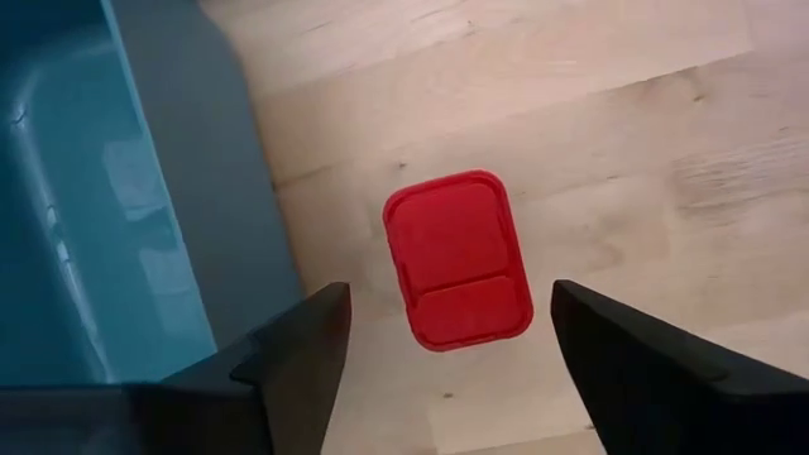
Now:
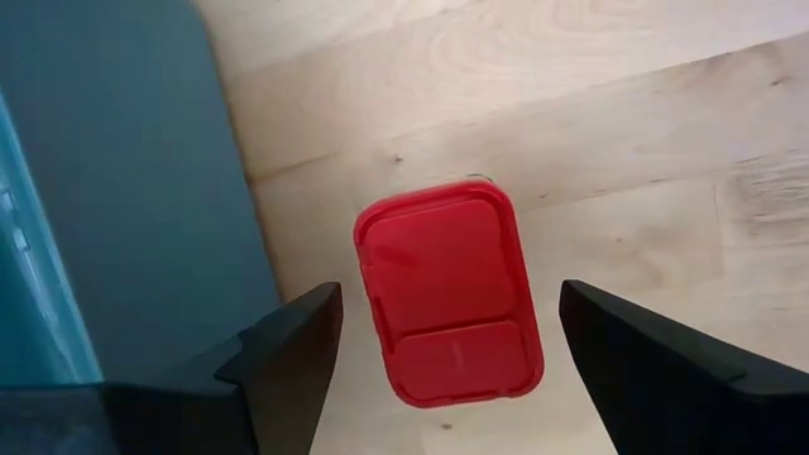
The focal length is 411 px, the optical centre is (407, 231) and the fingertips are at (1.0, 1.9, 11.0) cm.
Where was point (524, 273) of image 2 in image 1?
[516, 240]
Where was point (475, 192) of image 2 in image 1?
[478, 178]
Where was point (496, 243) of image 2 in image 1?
[494, 217]
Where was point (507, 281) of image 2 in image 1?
[503, 245]
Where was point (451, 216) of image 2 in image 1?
[460, 197]
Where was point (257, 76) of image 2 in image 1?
[279, 97]
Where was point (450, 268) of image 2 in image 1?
[459, 237]
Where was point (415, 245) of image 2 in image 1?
[431, 221]
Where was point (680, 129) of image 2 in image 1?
[628, 136]
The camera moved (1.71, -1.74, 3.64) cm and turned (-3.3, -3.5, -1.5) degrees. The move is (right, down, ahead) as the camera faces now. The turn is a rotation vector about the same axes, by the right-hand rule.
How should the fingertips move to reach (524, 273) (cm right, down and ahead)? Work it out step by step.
Match in image 1: (516, 240)
Lens distortion: small
With the camera's turn undone = (516, 240) rotated by (3.3, 3.5, 1.5) degrees = (543, 220)
Disparity in y = 220 − 273 = -53 px
Pixels from centre = 220 − 231 = -11 px
Depth = (focal length × move down − pixels from centre × move ahead) / disparity = (411 × (-1.74) − (-11) × 3.64) / (-53) = (-715.14 − (-40.04)) / (-53) = -675.1 / (-53) = 12.7 cm
Right of the camera = (x − centre x) × depth / focal length = (524 − 407) × 12.7 / 411 = 3.6 cm
Down from the camera = (y − centre y) × depth / focal length = (273 − 231) × 12.7 / 411 = 1.3 cm
Offset = (right, down, depth) − fingertips = (3.6, 1.3, 12.7) − (1.0, 1.9, 11.0) = (2.6, -0.6, 1.7) cm
Would closing now pinch that exact spot? no
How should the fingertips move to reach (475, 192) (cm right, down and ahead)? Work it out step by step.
Match in image 1: (478, 178)
Lens distortion: small
With the camera's turn undone = (478, 178) rotated by (3.3, 3.5, 1.5) degrees = (507, 155)
Disparity in y = 155 − 192 = -37 px
Pixels from centre = 155 − 231 = -76 px
Depth = (focal length × move down − pixels from centre × move ahead) / disparity = (411 × (-1.74) − (-76) × 3.64) / (-37) = (-715.14 − (-276.64)) / (-37) = -438.5 / (-37) = 11.9 cm
Right of the camera = (x − centre x) × depth / focal length = (475 − 407) × 11.9 / 411 = 2.0 cm
Down from the camera = (y − centre y) × depth / focal length = (192 − 231) × 11.9 / 411 = -1.1 cm
Offset = (right, down, depth) − fingertips = (2.0, -1.1, 11.9) − (1.0, 1.9, 11.0) = (1.0, -3.0, 0.9) cm
Would closing now pinch that exact spot? no
